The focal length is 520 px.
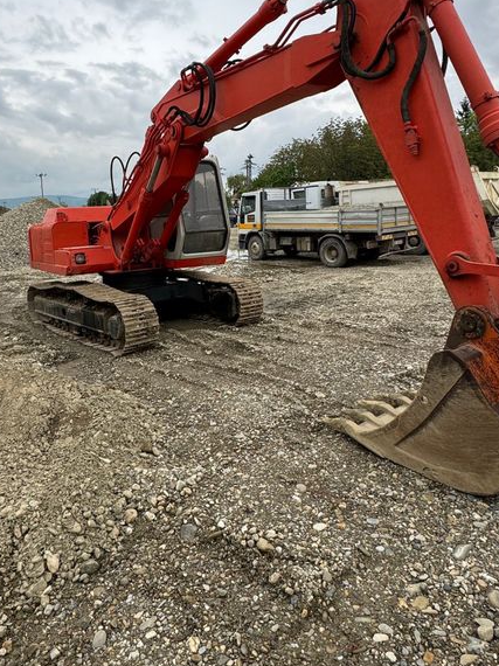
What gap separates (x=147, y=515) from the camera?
334cm

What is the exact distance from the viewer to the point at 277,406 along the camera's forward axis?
502 centimetres

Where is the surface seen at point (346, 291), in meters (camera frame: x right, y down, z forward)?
(2.02, -0.96, 11.23)

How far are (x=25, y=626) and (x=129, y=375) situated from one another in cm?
354

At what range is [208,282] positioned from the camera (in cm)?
833

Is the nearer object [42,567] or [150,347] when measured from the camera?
[42,567]

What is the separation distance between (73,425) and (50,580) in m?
1.72

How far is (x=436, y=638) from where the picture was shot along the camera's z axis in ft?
8.41

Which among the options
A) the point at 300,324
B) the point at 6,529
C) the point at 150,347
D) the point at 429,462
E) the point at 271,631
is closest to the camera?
the point at 271,631

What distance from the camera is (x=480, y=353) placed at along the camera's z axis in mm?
3333

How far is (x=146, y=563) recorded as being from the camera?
2.97 metres

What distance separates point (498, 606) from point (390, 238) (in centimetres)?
1361

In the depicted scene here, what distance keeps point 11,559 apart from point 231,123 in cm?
465

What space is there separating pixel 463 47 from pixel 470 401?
7.63 ft

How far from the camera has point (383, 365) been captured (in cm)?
618

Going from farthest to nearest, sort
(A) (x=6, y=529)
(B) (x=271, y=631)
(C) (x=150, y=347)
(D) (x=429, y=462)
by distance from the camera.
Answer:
(C) (x=150, y=347), (D) (x=429, y=462), (A) (x=6, y=529), (B) (x=271, y=631)

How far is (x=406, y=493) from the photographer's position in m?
3.57

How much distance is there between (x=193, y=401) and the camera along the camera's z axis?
515 centimetres

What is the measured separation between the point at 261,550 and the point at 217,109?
4543mm

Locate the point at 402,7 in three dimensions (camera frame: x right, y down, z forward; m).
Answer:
(1.09, -2.34, 3.56)

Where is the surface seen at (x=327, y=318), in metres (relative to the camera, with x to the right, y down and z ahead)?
(1.25, -0.30, 8.72)

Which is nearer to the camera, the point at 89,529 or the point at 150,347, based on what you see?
the point at 89,529

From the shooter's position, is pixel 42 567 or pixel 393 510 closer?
pixel 42 567
